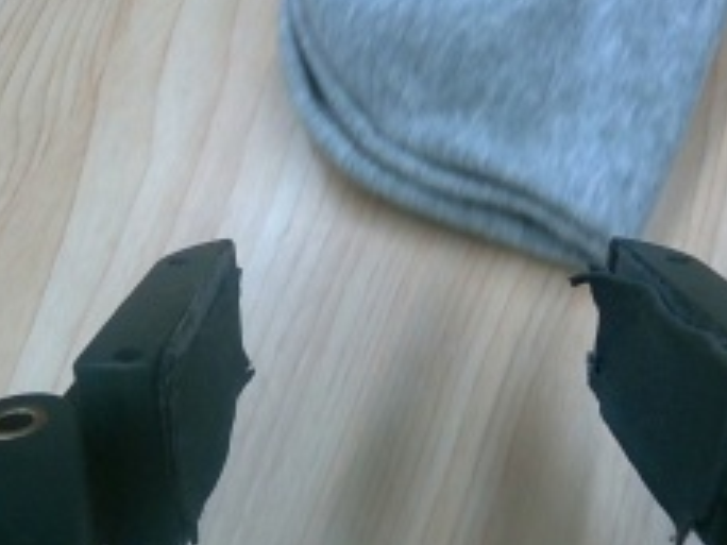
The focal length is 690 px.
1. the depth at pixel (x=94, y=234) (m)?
Around 0.158 m.
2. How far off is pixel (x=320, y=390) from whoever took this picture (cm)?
Around 13.4 cm.
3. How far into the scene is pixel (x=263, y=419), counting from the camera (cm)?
Around 13.3 cm.
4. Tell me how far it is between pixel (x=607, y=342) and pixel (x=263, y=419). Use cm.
Around 6.7 cm.
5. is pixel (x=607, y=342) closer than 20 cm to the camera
Yes.
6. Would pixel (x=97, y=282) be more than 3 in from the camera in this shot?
Yes.
